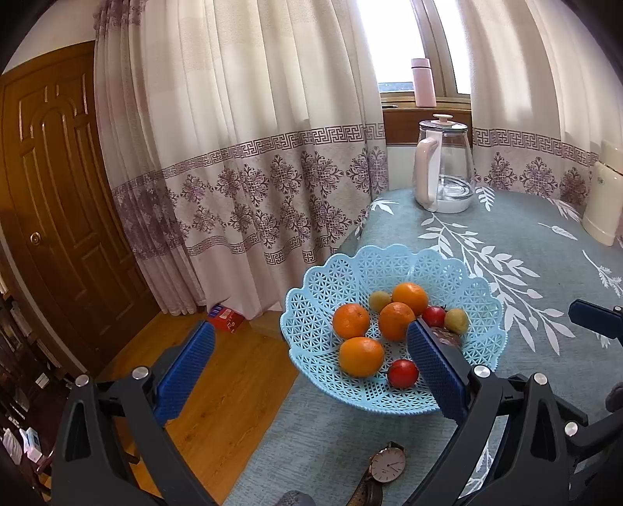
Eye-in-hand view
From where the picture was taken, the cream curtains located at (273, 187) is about 78.2 cm away.
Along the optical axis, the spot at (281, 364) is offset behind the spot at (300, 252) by 15.7 cm.
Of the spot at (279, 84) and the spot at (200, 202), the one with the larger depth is the spot at (200, 202).
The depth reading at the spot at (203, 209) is 103.8 cm.
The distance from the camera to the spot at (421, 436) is 14.2 cm.
